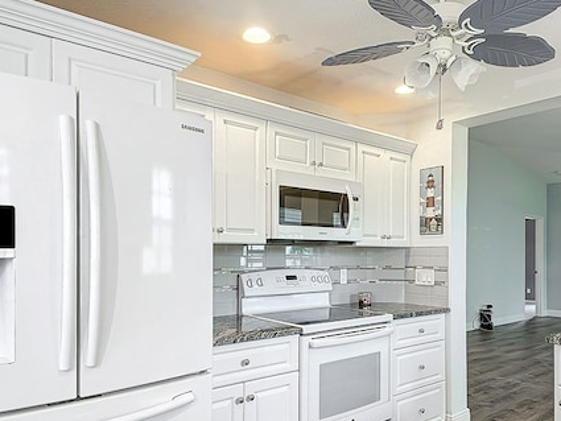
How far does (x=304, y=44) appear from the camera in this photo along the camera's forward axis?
2.74 metres

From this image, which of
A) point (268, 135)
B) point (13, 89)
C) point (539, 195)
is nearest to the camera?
point (13, 89)

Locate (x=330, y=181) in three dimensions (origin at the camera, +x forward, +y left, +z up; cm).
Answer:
(317, -35, 19)

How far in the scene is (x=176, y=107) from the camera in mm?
2408

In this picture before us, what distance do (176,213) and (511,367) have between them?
4892mm

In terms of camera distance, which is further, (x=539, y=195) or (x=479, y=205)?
(x=539, y=195)

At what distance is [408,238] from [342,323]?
1.36 meters

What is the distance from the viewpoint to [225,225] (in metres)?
2.67

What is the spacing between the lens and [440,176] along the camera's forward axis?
357 cm

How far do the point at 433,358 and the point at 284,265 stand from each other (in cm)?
129

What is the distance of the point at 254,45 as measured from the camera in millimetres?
2771

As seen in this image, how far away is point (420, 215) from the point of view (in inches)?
145

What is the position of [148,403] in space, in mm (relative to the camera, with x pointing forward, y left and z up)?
(1540, 450, -661)

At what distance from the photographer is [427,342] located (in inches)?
126

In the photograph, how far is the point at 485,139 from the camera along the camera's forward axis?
22.6 feet

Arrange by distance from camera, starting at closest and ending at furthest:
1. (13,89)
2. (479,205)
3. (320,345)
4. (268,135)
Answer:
(13,89), (320,345), (268,135), (479,205)

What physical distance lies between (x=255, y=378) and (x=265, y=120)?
5.09ft

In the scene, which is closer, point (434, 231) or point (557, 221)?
point (434, 231)

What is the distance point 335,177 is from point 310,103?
2.56 ft

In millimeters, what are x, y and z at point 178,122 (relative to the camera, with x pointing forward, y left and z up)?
(1707, 365, 316)

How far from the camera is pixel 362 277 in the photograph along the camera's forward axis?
147 inches

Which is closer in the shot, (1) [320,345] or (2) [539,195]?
(1) [320,345]

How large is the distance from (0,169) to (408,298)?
3143 mm
